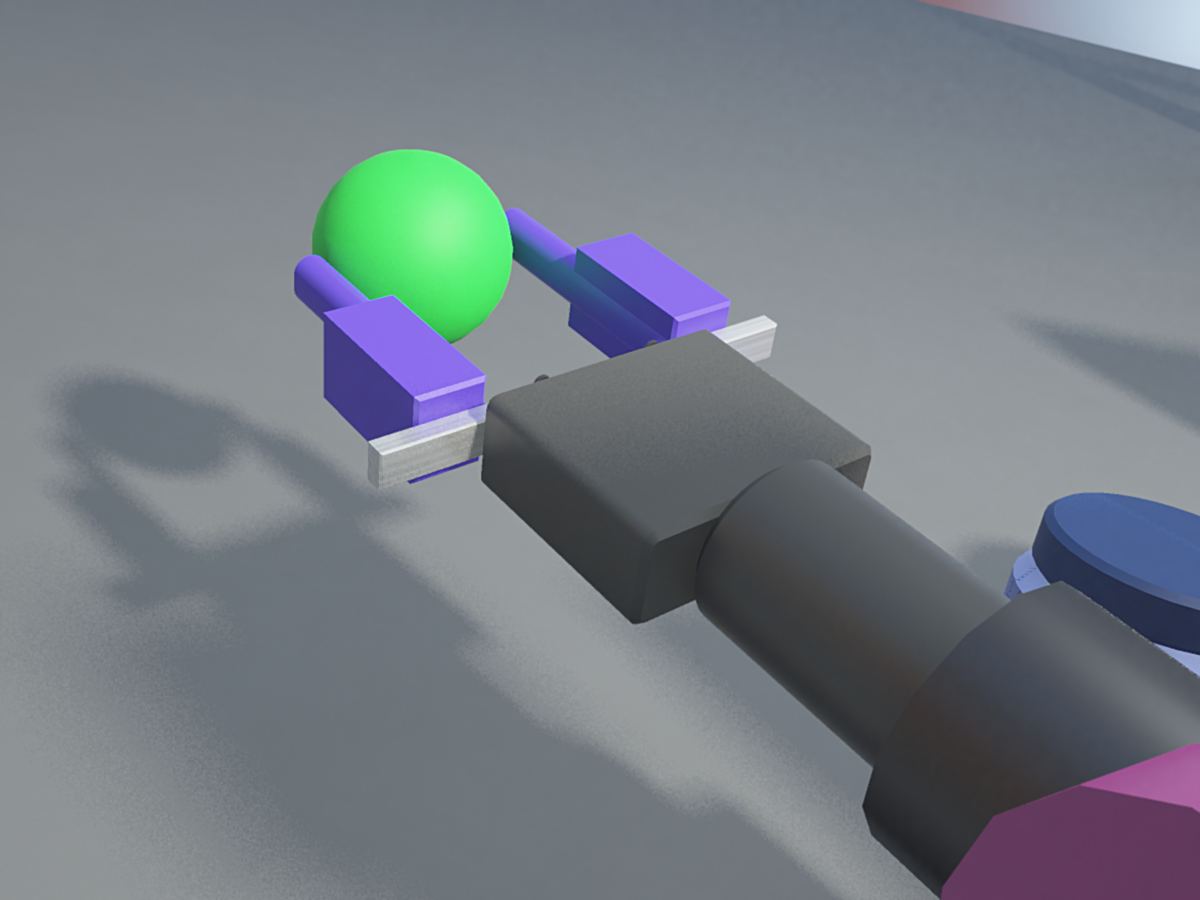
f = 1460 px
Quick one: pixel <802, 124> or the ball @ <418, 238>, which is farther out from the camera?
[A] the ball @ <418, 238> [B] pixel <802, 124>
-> [B]
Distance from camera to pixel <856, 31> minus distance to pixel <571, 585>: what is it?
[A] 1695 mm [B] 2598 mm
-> [B]
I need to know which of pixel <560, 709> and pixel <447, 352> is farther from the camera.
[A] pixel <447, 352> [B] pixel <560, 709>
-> [B]
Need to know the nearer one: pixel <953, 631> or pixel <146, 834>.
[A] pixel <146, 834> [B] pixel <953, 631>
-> [B]
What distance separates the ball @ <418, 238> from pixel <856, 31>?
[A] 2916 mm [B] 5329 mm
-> [A]
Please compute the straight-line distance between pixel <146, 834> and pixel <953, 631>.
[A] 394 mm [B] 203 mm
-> [B]
